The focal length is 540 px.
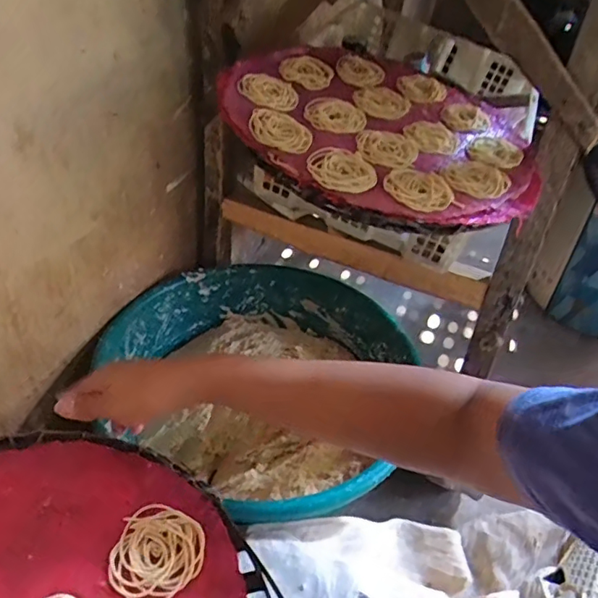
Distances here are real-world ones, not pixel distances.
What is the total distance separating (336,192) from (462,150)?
19.4 cm

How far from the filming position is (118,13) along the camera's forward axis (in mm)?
585

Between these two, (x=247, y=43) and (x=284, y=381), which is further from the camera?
(x=247, y=43)

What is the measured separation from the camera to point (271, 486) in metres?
0.641

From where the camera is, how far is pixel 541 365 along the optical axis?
99.6 cm

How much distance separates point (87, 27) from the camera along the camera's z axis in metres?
0.556

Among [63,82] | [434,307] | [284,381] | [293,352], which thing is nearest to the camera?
[284,381]

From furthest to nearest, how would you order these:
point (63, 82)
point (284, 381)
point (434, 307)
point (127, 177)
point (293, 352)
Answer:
1. point (434, 307)
2. point (293, 352)
3. point (127, 177)
4. point (63, 82)
5. point (284, 381)

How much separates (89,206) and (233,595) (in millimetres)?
458

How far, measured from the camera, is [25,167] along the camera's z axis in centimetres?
53.7

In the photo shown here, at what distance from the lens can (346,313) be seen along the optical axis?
0.859m

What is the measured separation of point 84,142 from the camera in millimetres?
602

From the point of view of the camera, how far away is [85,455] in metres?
0.468

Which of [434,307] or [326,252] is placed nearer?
[326,252]

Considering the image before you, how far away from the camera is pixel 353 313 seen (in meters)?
0.852

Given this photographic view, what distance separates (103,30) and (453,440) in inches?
21.28

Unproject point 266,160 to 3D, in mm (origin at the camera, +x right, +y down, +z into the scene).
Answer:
(-32, -134, 517)

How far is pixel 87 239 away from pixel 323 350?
37.2 centimetres

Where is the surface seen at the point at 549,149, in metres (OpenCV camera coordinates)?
(0.281, -0.167, 0.600)

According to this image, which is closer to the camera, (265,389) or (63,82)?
(265,389)

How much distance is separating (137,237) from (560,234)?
2.452ft

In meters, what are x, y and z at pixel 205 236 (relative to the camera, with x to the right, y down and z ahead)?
(-0.153, -0.102, 0.873)

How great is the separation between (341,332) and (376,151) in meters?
0.383
